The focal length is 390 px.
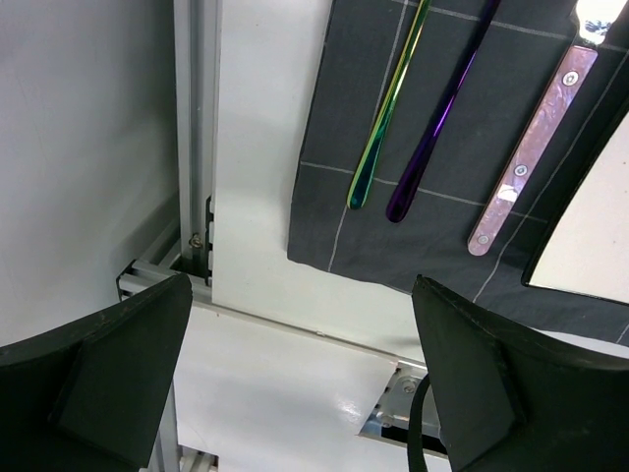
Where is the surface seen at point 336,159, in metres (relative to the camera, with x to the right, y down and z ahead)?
(0.010, -0.043, 0.217)

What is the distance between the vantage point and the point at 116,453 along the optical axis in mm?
95

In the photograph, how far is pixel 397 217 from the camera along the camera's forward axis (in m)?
0.23

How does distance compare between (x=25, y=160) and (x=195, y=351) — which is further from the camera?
(x=195, y=351)

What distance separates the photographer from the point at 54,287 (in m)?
0.29

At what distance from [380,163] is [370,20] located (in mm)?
72

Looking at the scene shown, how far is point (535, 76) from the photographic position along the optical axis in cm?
17.5

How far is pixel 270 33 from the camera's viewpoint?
0.619ft

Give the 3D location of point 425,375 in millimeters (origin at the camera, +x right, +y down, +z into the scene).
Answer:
(86, 112, 310)

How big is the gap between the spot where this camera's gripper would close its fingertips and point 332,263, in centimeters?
11.0

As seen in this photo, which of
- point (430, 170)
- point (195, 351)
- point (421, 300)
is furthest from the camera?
point (195, 351)

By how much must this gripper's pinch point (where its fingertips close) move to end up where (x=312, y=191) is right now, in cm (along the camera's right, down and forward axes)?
(0.3, -4.5, 8.2)

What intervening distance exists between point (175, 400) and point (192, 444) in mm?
96

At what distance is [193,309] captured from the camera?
31.7cm

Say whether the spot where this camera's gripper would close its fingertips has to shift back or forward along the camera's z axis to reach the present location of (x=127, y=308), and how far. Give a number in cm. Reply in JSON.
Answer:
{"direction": "back", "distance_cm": 4.4}

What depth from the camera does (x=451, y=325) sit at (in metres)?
0.11

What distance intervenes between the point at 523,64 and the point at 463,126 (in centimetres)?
3.6

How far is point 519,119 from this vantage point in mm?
187

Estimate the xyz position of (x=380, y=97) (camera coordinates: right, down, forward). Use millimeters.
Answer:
(32, -70, 194)

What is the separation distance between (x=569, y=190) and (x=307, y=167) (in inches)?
5.36

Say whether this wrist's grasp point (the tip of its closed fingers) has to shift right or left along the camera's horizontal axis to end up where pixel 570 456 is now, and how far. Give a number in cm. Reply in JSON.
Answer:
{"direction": "right", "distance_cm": 4.8}

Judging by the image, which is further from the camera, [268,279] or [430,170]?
[268,279]

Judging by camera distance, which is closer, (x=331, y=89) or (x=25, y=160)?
(x=331, y=89)

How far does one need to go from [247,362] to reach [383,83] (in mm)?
264

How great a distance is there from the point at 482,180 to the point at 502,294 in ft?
0.28

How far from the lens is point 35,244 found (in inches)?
10.18

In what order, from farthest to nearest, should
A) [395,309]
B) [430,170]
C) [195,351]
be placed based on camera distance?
[195,351], [395,309], [430,170]
